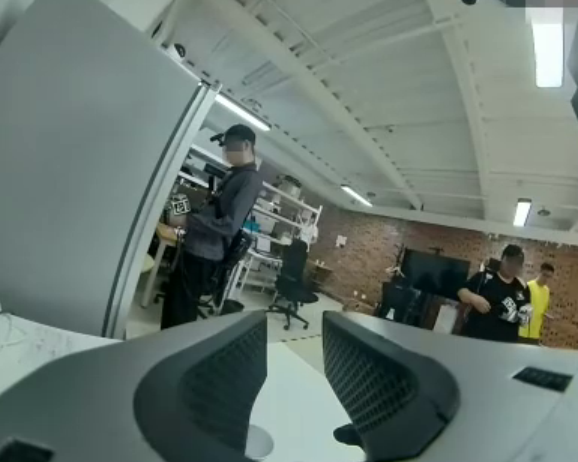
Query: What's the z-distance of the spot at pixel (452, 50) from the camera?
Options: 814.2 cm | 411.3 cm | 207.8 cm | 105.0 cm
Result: 105.0 cm
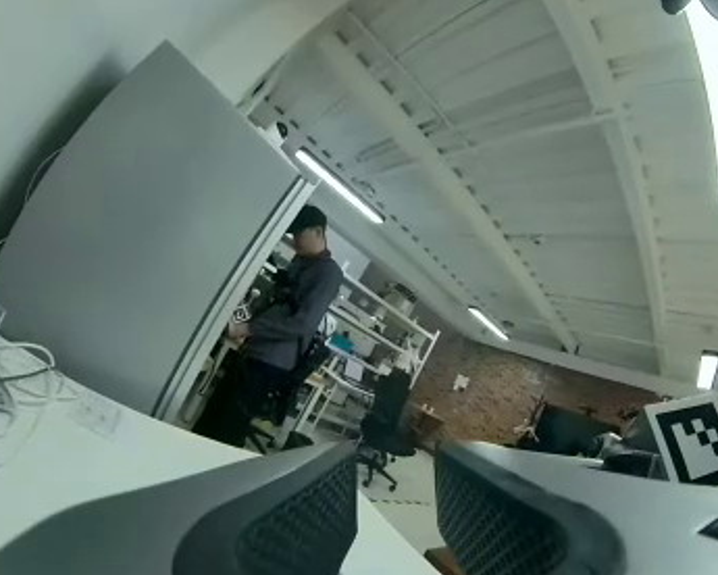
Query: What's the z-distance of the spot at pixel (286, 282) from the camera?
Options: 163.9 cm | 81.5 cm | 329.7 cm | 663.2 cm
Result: 163.9 cm
